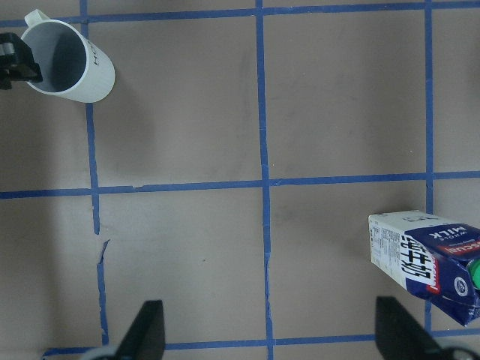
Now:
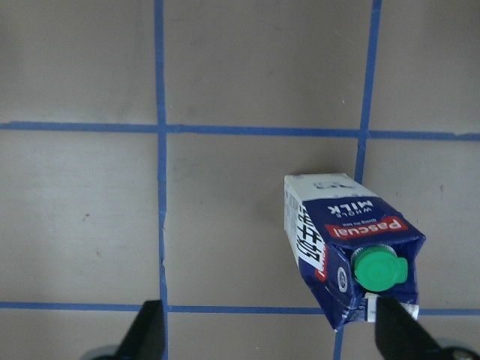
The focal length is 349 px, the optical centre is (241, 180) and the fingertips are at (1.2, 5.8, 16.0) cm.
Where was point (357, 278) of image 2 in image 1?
[474, 283]
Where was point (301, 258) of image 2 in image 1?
[409, 278]
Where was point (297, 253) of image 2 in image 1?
[403, 275]
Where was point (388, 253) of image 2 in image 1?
out of view
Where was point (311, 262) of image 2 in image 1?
[421, 280]
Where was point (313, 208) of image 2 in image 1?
[418, 235]
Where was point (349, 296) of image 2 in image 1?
[472, 297]
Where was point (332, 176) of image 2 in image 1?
[411, 212]
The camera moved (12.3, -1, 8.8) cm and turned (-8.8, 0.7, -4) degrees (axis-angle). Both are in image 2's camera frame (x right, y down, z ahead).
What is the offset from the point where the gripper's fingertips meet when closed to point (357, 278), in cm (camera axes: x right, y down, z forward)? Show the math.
In image 1: (474, 283)
Lens distortion: small
Without the rotation = (474, 283) rotated by (8.8, -0.7, 4) degrees = (454, 241)
Disparity in x = 454 - 357 = 97 px
Pixels from centre = 454 - 241 = 213 px
Depth = (focal length * move right - pixels from centre * move ahead) / disparity = (349 * 12.3 - 213 * 8.8) / 97 = (4292.7 - 1874.4) / 97 = 2418.3 / 97 = 24.9 cm
Right of the camera = (x - centre x) * depth / focal length = (357 - 241) * 24.9 / 349 = 8.3 cm
Down from the camera = (y - centre y) * depth / focal length = (278 - 180) * 24.9 / 349 = 7.0 cm
Offset = (right, down, depth) - fingertips = (8.3, 7.0, 24.9) - (1.2, 5.8, 16.0) = (7.1, 1.2, 8.9) cm
Is that point where the fingertips would close? no
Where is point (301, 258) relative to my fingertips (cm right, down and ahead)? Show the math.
In image 1: (409, 278)
Lens distortion: small
Without the rotation = (409, 278) rotated by (8.8, -0.7, 4) degrees = (393, 233)
Disparity in x = 393 - 301 = 92 px
Pixels from centre = 393 - 241 = 152 px
Depth = (focal length * move right - pixels from centre * move ahead) / disparity = (349 * 12.3 - 152 * 8.8) / 92 = (4292.7 - 1337.6) / 92 = 2955.1 / 92 = 32.1 cm
Right of the camera = (x - centre x) * depth / focal length = (301 - 241) * 32.1 / 349 = 5.5 cm
Down from the camera = (y - centre y) * depth / focal length = (258 - 180) * 32.1 / 349 = 7.2 cm
Offset = (right, down, depth) - fingertips = (5.5, 7.2, 32.1) - (1.2, 5.8, 16.0) = (4.3, 1.4, 16.1) cm
Is that point where the fingertips would close? no
